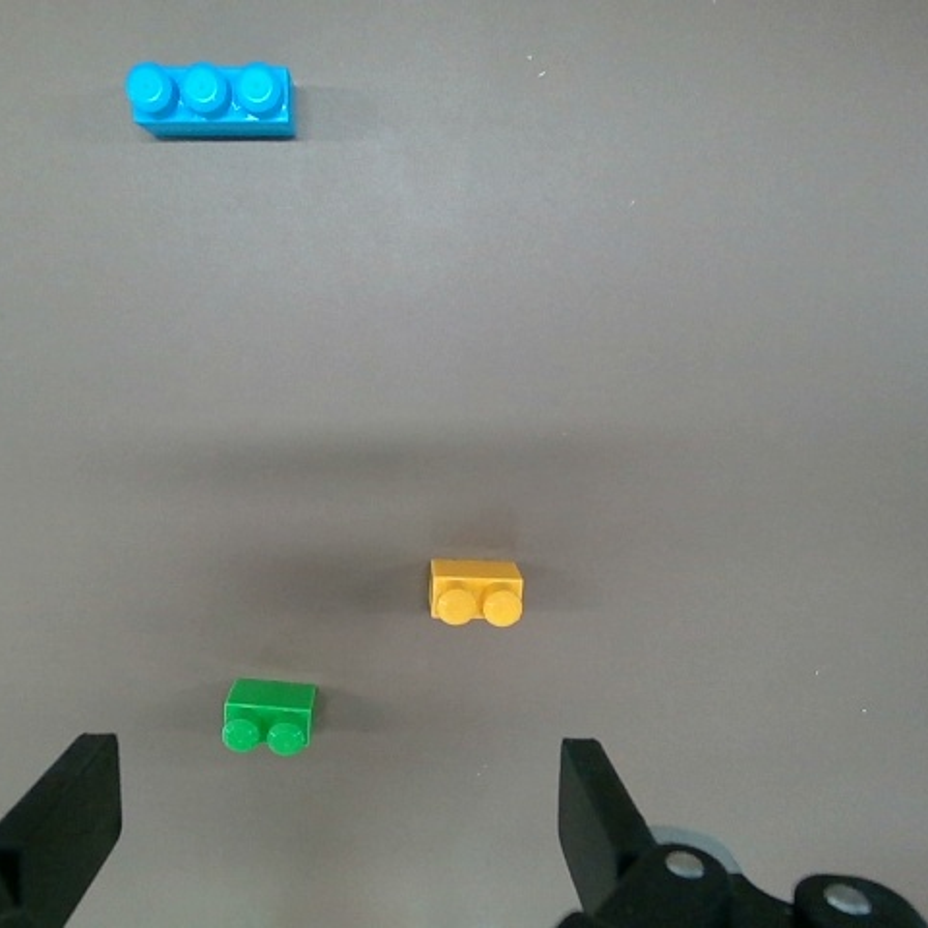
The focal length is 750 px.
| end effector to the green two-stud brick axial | 0.366 metres |
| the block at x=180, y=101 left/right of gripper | Left |
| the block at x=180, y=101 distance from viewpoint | 0.450 metres |
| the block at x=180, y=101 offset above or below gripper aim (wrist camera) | 0.260 metres up |
